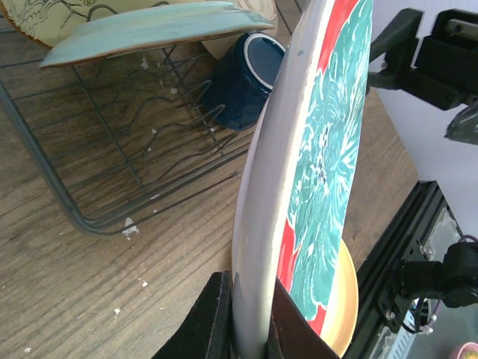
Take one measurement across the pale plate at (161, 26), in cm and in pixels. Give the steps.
Physical size ≈ 14.0 cm
Edge pixels: (56, 45), (248, 11)
Size in the image = √((248 - 56)² + (45 - 11)²) = 195 px
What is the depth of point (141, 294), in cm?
28.5
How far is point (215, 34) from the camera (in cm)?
18.5
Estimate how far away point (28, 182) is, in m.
0.255
